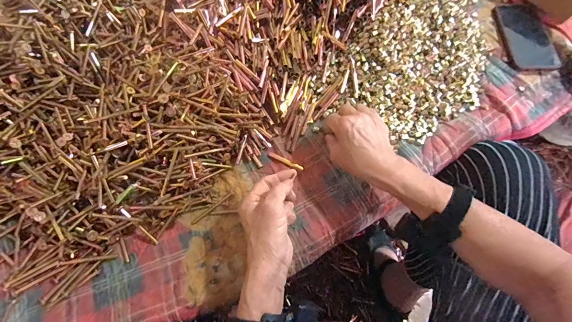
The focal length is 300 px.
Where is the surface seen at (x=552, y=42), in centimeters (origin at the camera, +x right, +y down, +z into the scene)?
(47.7, -21.2, 52.9)

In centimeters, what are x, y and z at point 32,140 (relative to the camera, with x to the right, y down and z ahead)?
(-38.1, -3.1, 44.5)

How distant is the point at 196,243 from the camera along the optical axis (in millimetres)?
405

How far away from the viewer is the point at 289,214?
37.9 centimetres

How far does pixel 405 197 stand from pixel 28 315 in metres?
0.485

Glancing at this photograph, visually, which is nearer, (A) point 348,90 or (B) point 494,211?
(B) point 494,211

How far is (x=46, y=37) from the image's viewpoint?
475 mm

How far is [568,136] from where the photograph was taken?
913 mm

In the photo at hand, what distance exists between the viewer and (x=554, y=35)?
535 millimetres

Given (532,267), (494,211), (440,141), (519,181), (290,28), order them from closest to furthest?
(532,267) → (494,211) → (519,181) → (440,141) → (290,28)

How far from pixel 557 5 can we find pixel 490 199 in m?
0.414

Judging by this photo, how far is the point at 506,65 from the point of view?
0.511 metres

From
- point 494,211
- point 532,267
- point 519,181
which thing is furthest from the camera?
point 519,181

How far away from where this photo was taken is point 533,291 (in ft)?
0.958

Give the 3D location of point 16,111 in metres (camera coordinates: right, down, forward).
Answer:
(-0.414, -0.076, 0.454)

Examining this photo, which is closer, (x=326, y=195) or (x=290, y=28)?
(x=326, y=195)

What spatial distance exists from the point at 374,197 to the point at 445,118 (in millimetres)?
180

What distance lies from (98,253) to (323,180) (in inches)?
12.86

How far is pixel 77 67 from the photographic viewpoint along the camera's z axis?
1.643 ft

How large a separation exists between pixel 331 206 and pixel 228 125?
19.3 cm

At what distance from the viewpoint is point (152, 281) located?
0.387 m

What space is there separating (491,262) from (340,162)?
0.198 metres

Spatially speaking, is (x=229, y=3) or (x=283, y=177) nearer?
(x=283, y=177)
